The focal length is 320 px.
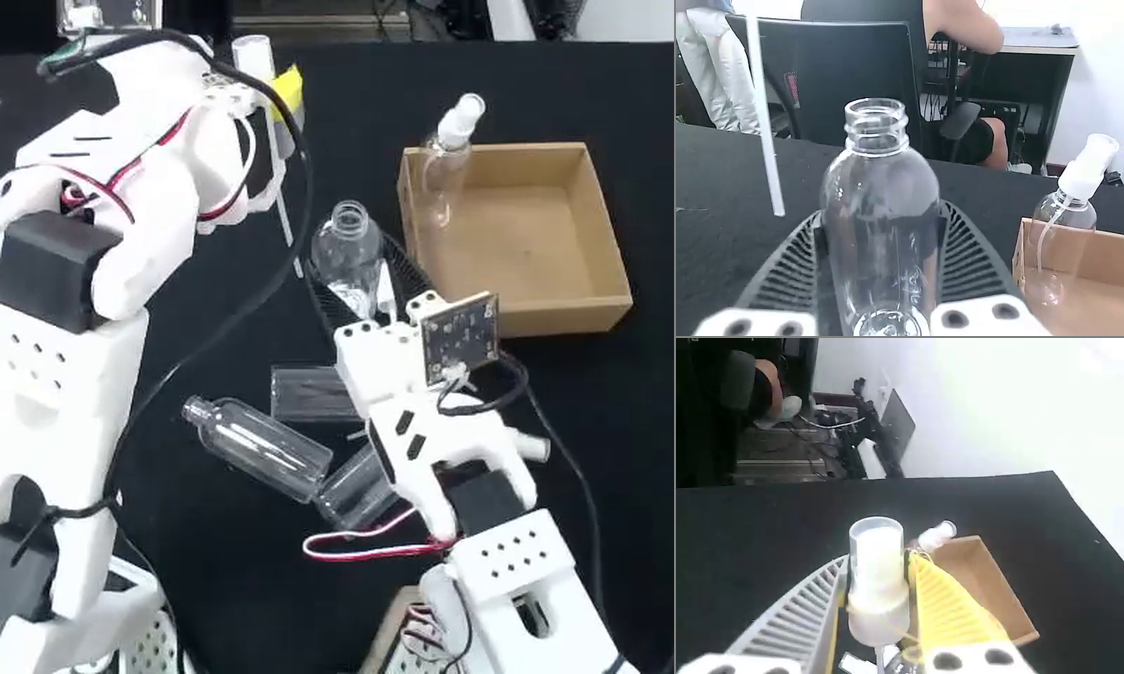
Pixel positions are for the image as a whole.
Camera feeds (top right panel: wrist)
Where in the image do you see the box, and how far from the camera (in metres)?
(1089, 279), 0.282 metres

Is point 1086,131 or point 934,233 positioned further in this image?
point 1086,131

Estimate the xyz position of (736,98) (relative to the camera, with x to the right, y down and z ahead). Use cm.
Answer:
(-77.7, -32.3, 156.7)

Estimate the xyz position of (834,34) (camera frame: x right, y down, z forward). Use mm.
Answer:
(-127, -270, 661)

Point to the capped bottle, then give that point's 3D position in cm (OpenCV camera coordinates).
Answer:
(1068, 225), at (13.1, 4.6, 24.1)

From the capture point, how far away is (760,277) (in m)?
0.106

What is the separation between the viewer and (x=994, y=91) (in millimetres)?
1599

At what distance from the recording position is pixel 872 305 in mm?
148

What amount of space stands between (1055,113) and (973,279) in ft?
5.179

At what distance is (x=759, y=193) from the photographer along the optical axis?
384mm

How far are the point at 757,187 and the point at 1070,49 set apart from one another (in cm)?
142.7

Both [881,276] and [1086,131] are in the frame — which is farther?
[1086,131]

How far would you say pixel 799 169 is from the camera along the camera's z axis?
1.397 ft

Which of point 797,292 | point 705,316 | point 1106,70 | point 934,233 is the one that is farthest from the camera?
point 1106,70

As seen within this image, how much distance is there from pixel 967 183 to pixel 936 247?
0.263 metres

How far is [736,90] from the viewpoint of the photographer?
153.8 cm

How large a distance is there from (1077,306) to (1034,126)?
145.0cm

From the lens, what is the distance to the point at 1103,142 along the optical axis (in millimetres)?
203

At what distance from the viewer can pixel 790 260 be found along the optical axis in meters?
0.117
